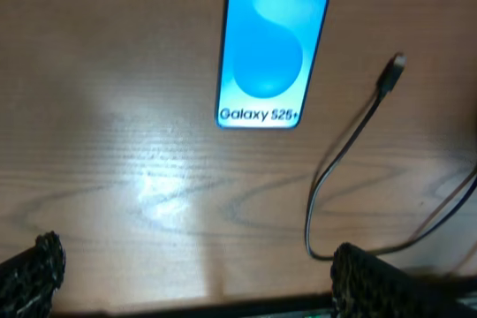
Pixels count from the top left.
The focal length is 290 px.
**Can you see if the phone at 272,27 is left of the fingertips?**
nope

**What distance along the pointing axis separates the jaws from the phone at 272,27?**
about 16.0 centimeters

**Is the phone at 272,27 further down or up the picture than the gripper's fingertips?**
up

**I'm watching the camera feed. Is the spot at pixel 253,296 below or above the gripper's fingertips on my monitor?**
below

